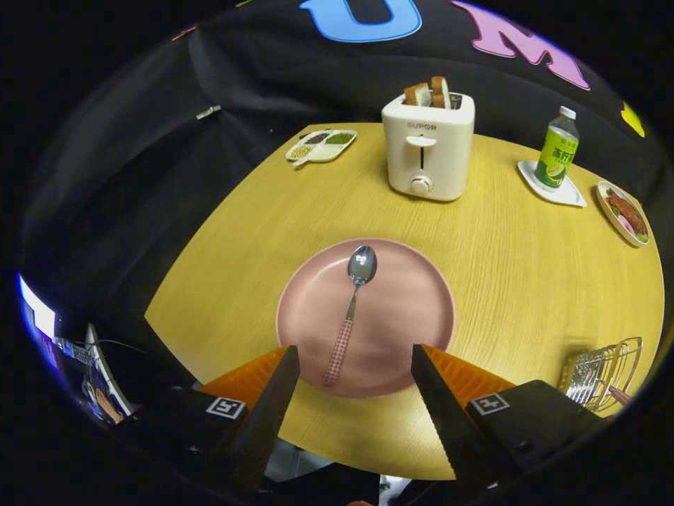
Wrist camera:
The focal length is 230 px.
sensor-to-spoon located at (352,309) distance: 26.2 cm
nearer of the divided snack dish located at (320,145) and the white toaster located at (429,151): The white toaster
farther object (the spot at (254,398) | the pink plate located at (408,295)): The pink plate located at (408,295)
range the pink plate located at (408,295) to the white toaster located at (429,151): 21.7 cm
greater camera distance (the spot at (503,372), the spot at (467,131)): The spot at (467,131)
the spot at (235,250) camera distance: 39.2 cm
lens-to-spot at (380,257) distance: 29.1 cm
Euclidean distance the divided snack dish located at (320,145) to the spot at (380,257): 42.1 cm
